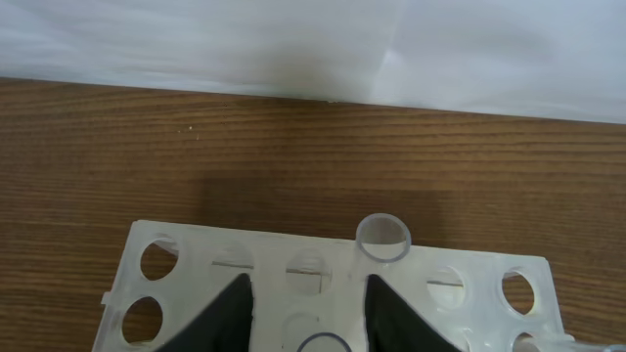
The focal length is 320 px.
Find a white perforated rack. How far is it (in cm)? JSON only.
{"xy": [307, 270], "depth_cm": 13.2}
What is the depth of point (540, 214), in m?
0.240
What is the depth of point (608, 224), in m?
0.238
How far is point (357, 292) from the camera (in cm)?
12.8
